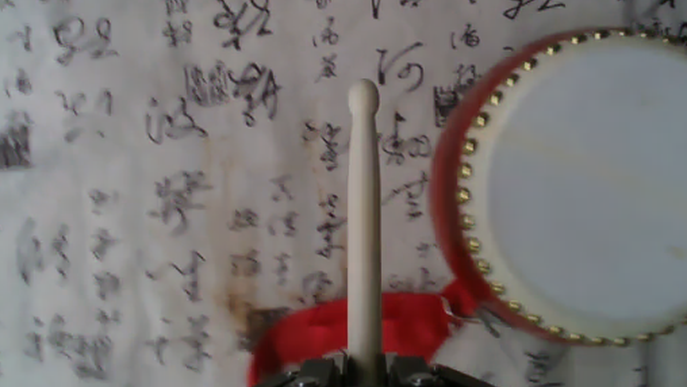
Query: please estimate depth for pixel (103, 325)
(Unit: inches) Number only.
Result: 16.8
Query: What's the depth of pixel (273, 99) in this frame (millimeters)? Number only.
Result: 422
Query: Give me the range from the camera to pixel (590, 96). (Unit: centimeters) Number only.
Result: 30.3
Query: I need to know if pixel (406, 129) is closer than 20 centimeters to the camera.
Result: no
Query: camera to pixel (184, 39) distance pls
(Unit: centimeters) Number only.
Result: 42.4
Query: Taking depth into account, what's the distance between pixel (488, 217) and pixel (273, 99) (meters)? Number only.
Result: 0.184
